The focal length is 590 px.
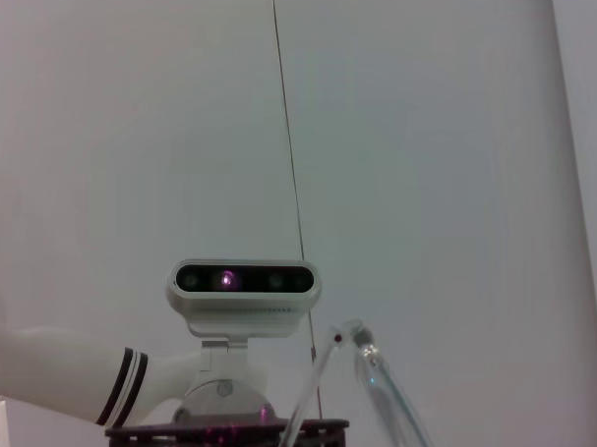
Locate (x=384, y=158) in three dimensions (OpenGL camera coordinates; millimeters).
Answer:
(113, 86, -785)

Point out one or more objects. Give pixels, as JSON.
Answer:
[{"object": "clear glasses", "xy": [359, 342]}]

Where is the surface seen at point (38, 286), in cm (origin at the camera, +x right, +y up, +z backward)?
(-31.9, -7.7, -74.0)

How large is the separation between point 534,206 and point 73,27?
636mm

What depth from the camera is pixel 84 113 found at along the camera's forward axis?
75.4 centimetres

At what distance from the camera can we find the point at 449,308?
2.589 ft

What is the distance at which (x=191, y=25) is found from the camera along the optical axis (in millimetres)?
770

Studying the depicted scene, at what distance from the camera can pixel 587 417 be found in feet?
2.596

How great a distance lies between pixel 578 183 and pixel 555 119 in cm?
8.9

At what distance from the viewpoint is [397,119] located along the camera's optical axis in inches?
30.95

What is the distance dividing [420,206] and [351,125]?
14.1 centimetres

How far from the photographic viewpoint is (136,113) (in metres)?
0.760

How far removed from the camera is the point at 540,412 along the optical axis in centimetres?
79.2

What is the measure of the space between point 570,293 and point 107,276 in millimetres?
599

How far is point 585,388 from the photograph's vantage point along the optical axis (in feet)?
2.593
